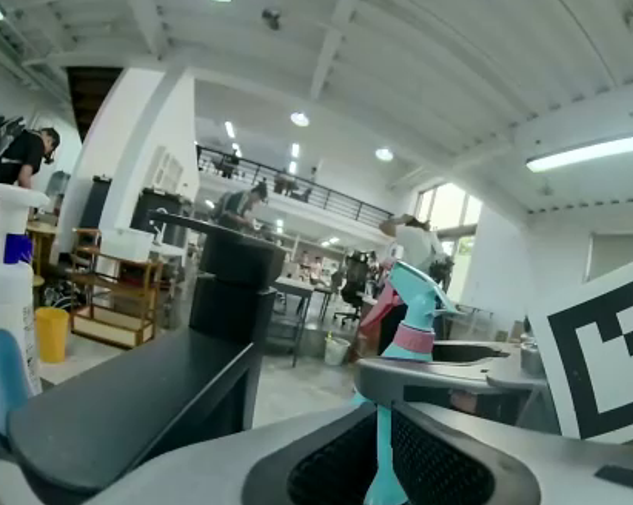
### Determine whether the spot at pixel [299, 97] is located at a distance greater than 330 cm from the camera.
No.

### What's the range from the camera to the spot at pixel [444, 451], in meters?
0.051 m.

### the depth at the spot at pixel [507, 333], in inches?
110.2 in.

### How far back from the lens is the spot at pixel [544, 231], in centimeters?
260.4 cm.

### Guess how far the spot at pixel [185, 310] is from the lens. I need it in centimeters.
232.4 cm.

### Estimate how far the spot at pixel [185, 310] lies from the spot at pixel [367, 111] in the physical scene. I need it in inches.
113.3 in.

